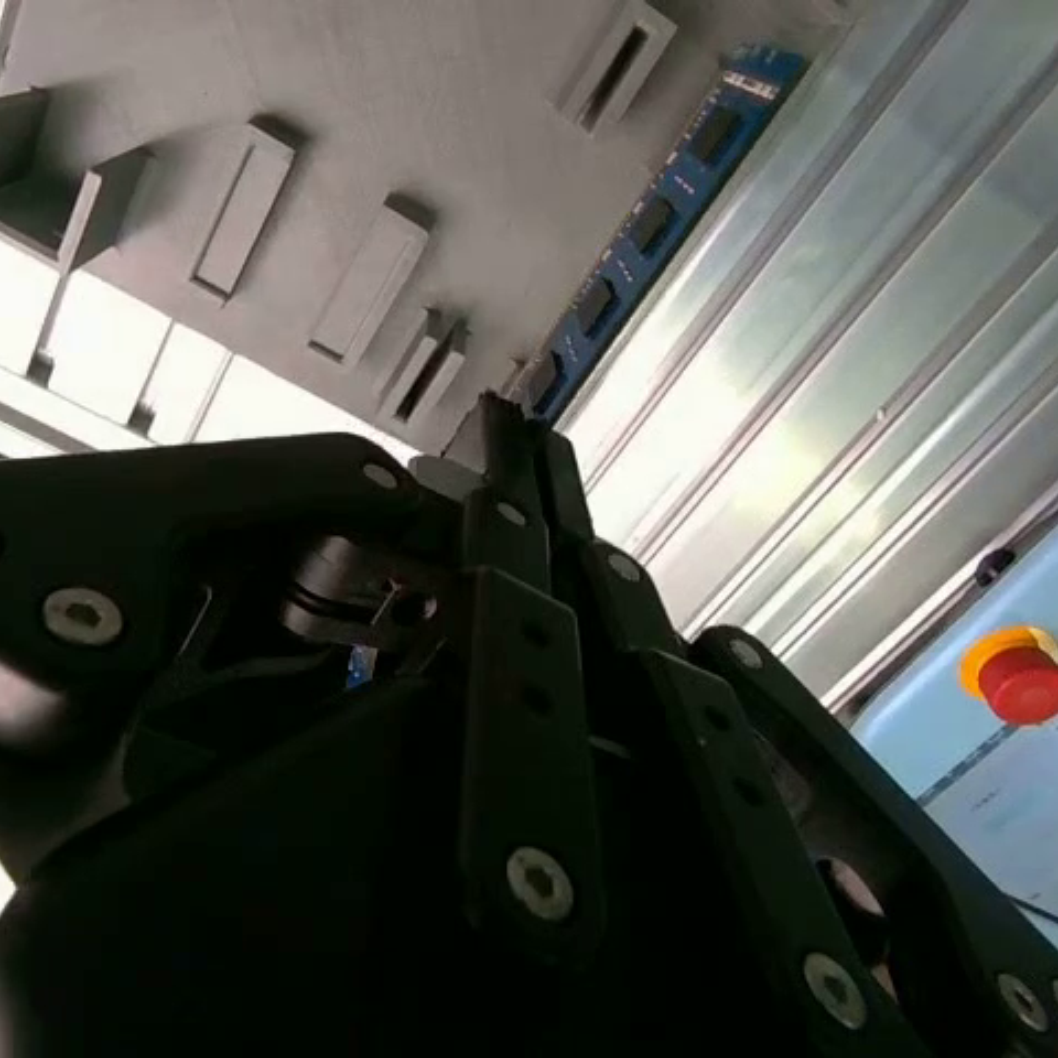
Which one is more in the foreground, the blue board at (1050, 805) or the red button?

red button

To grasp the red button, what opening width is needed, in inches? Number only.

1.0

